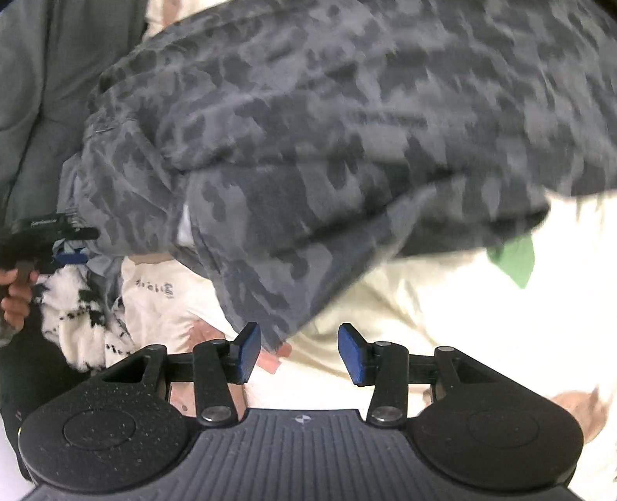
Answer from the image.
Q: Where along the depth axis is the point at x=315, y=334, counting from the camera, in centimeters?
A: approximately 26.6 cm
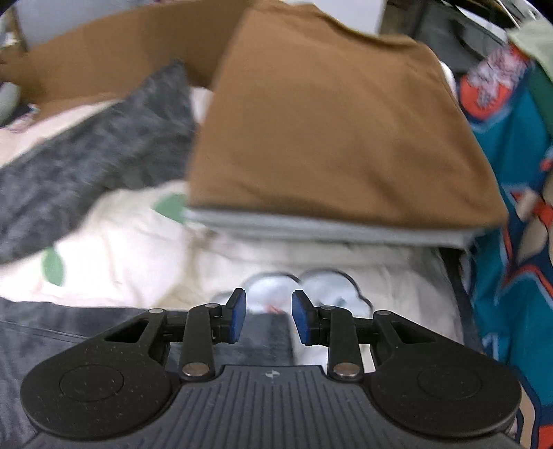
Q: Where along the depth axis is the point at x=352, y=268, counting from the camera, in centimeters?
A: approximately 27.9 cm
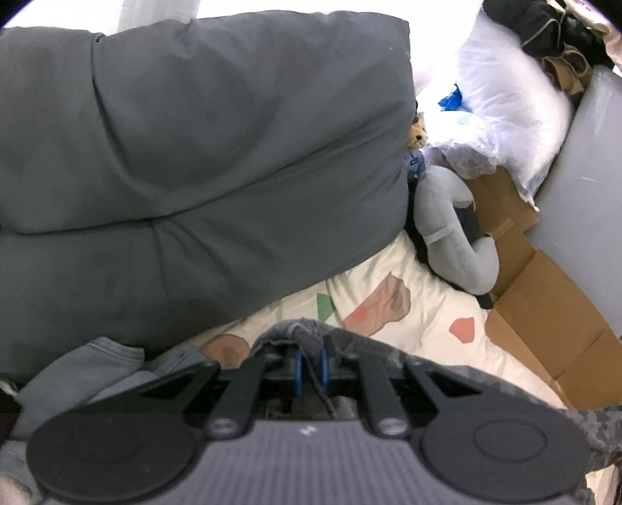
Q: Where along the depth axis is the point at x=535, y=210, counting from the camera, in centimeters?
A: approximately 51.4 cm
